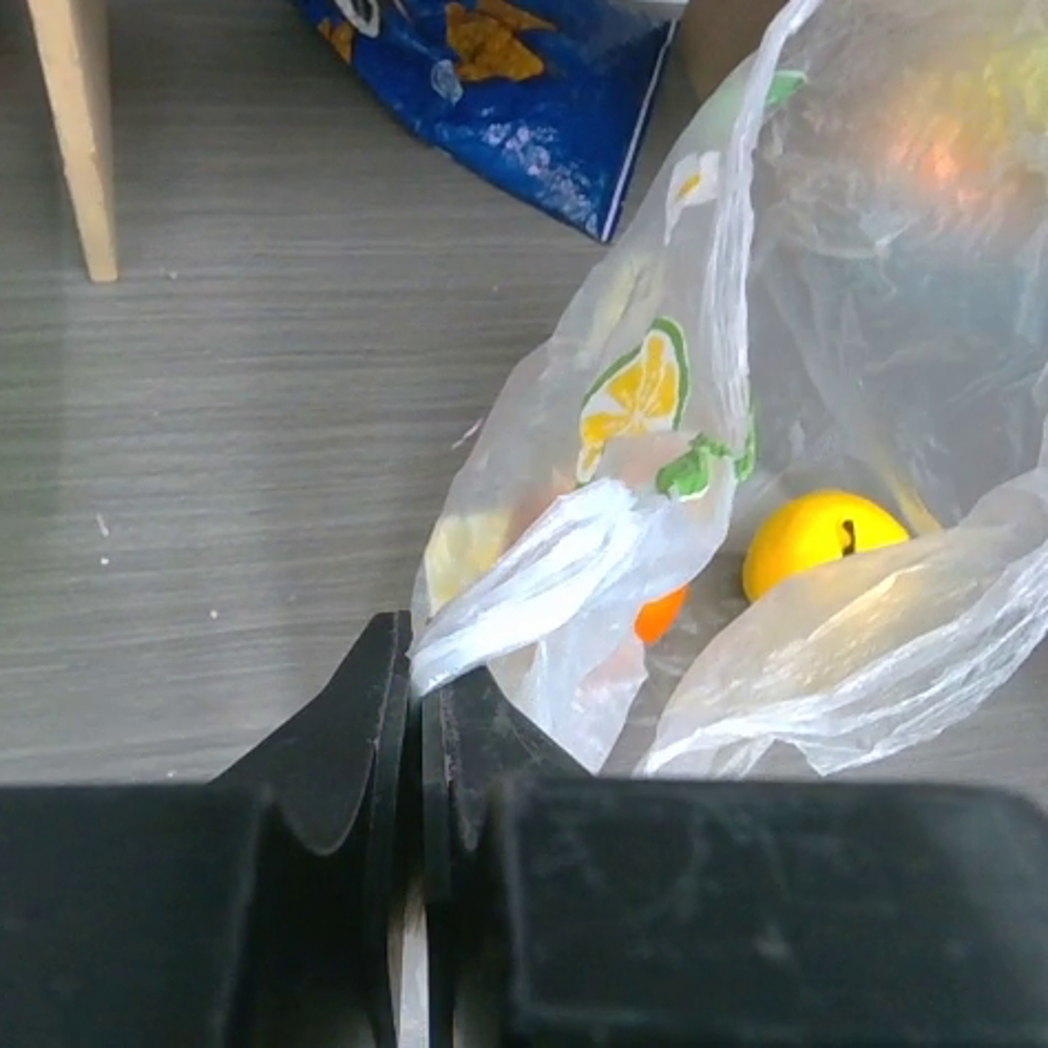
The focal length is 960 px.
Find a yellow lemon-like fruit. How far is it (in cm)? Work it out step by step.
Position in the image: (830, 527)
Opposite edges: (744, 563), (879, 508)
Apparent size = sqrt((879 - 744)^2 + (563 - 508)^2) = 146 px
Physical size: about 6.8 cm
Distance from the camera = focal length * physical size / apparent size = 960 * 6.8 / 146 = 44.7 cm
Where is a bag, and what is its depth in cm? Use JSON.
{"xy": [954, 286], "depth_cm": 38.4}
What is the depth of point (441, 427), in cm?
49.8
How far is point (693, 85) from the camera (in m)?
0.63
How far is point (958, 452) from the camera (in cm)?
42.0
